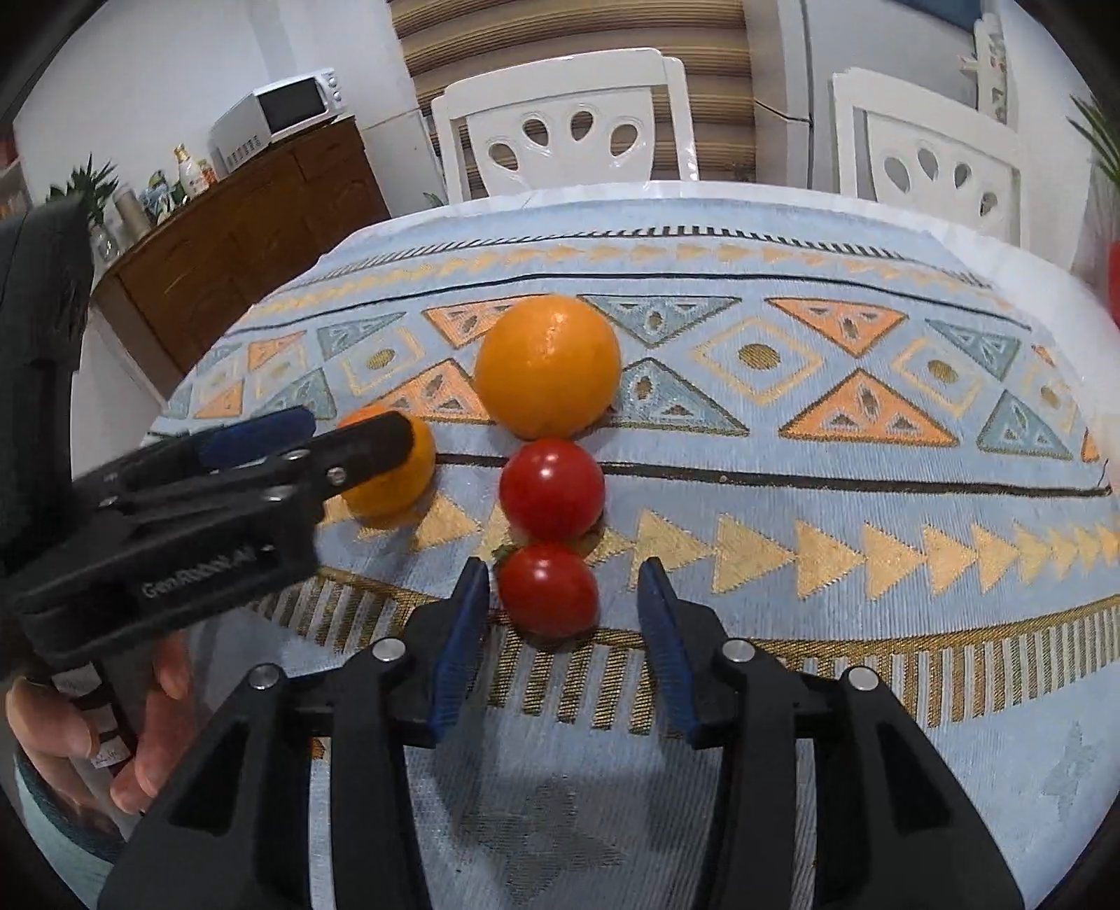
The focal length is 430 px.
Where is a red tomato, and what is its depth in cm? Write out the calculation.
Position in the image: (550, 488)
Endpoints: (498, 490), (604, 490)
Size in pixels = 604 − 498 = 106 px
Physical size ≈ 3.2 cm
Distance from the camera = focal length × physical size / size in pixels = 430 × 3.2 / 106 = 13.0 cm
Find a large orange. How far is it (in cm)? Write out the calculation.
Position in the image: (550, 361)
Endpoints: (503, 424), (596, 310)
Size in pixels = √((596 − 503)² + (424 − 310)²) = 147 px
Physical size ≈ 5.3 cm
Distance from the camera = focal length × physical size / size in pixels = 430 × 5.3 / 147 = 15.5 cm
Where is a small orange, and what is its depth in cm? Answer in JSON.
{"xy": [383, 500], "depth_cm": 15.1}
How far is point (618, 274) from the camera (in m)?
0.231
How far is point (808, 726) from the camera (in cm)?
6.0
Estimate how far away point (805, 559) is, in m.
0.120
